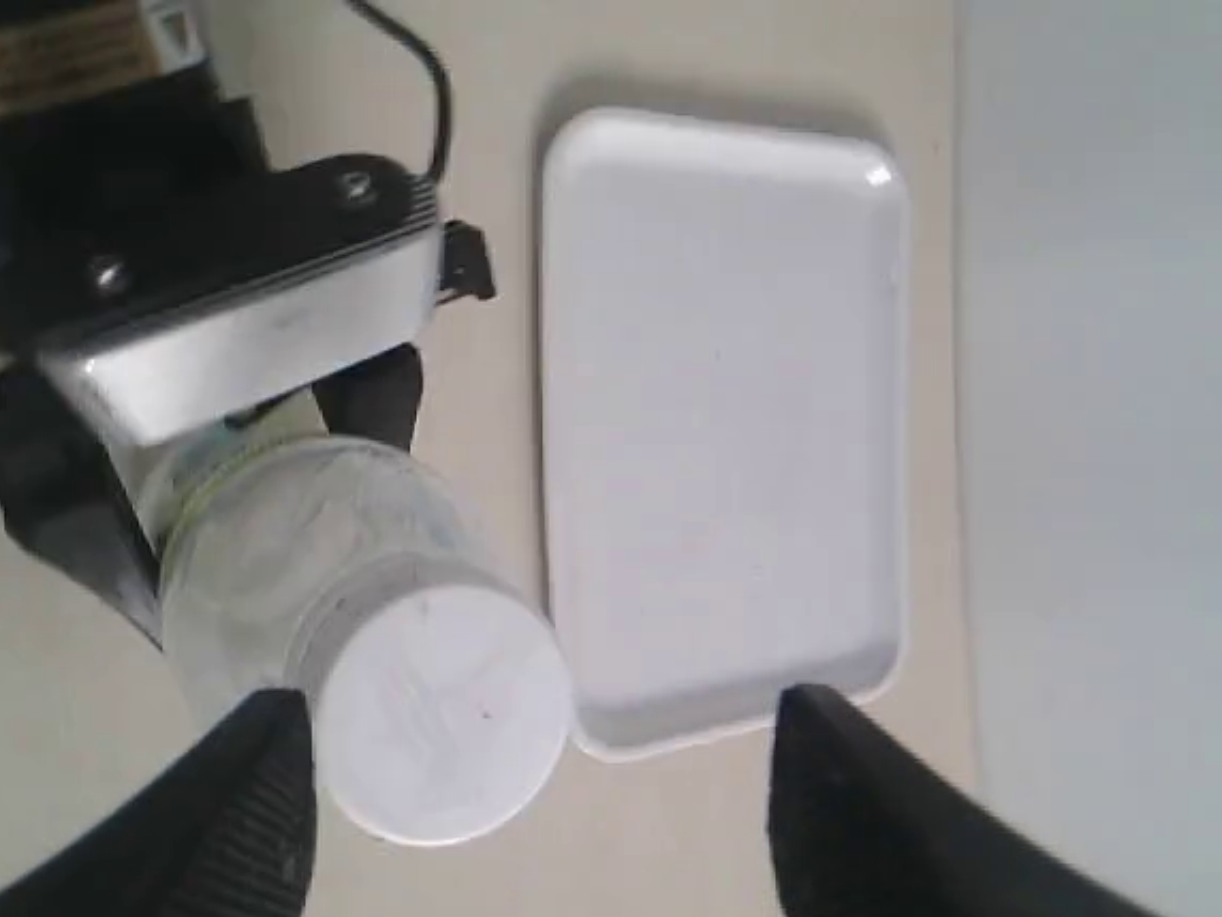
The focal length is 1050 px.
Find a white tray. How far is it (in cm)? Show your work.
Position in the image: (725, 261)
Edge pixels: (726, 127), (726, 734)
Size in the image = 734 - 127 = 607 px
Physical size ≈ 25.9 cm
Depth = focal length * physical size / size in the image = 1050 * 25.9 / 607 = 44.8 cm
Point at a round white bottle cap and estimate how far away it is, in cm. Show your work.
Position in the image: (441, 704)
Edge pixels: (430, 585), (454, 843)
Size in the image = sqrt((454 - 430)^2 + (843 - 585)^2) = 259 px
Physical size ≈ 3.7 cm
Depth = focal length * physical size / size in the image = 1050 * 3.7 / 259 = 15.0 cm
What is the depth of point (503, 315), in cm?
40.5
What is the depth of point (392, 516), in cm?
18.3
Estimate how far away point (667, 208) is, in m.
0.44
